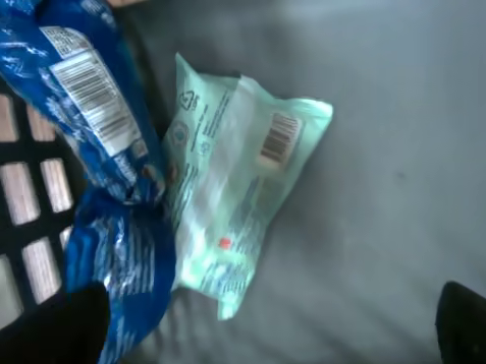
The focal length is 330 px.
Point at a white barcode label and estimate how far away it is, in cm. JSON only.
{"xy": [87, 81], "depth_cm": 12.0}
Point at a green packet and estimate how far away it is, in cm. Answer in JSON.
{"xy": [243, 136], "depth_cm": 15.8}
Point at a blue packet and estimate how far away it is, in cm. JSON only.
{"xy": [50, 42], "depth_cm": 11.1}
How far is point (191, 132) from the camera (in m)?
0.158
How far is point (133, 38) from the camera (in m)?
0.178
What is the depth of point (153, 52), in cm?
18.0
